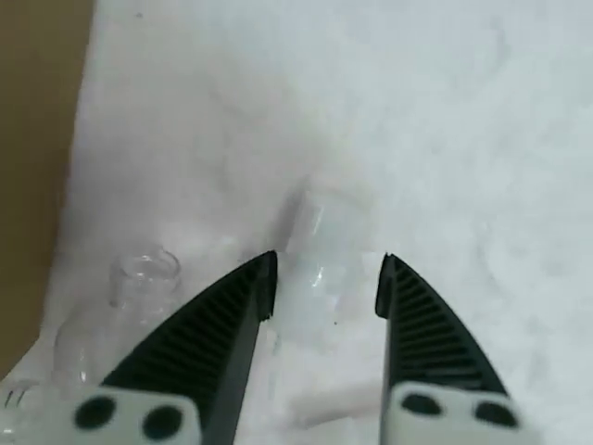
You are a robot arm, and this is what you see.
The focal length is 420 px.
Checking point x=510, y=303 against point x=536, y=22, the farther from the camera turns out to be point x=510, y=303.
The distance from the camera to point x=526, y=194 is 0.12m.
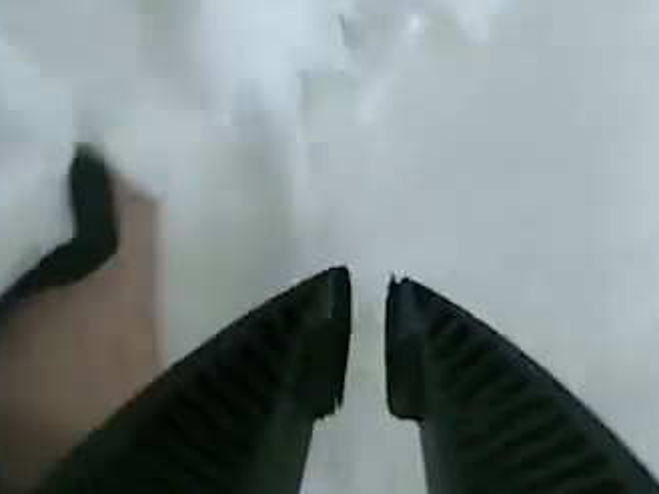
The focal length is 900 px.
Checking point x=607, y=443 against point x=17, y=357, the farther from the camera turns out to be point x=17, y=357.
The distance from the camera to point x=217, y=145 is 0.15m.
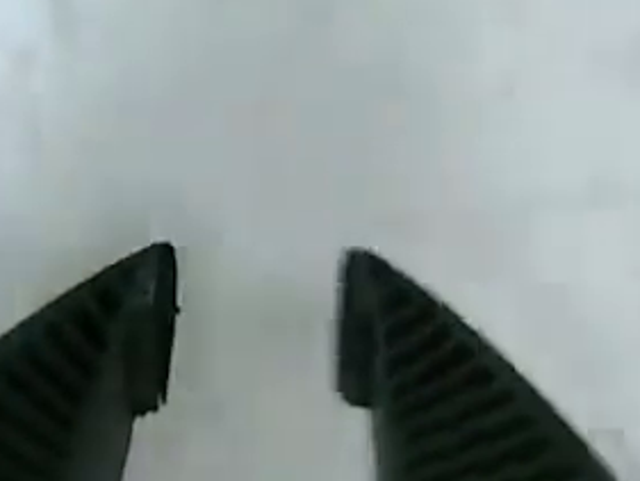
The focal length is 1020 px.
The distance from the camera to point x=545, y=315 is 0.16m.
